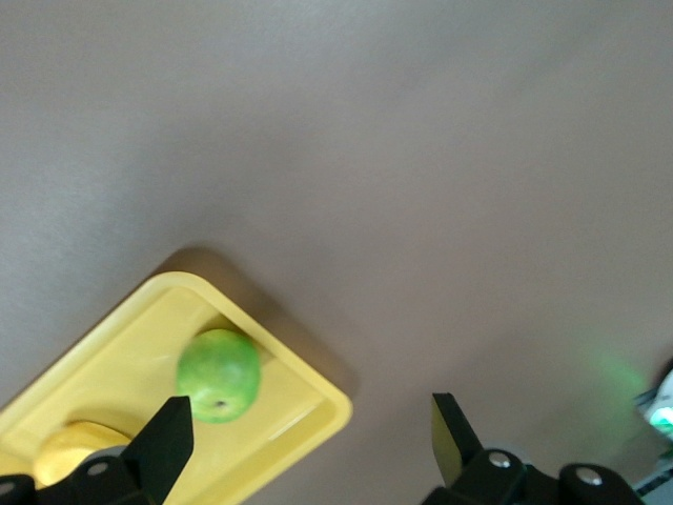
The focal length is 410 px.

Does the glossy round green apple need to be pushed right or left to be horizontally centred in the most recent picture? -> right
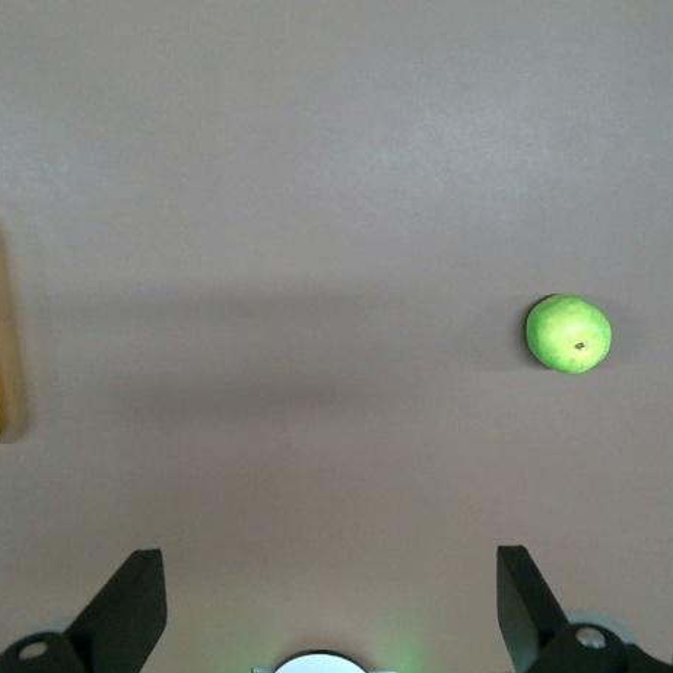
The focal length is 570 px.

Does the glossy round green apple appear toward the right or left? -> right
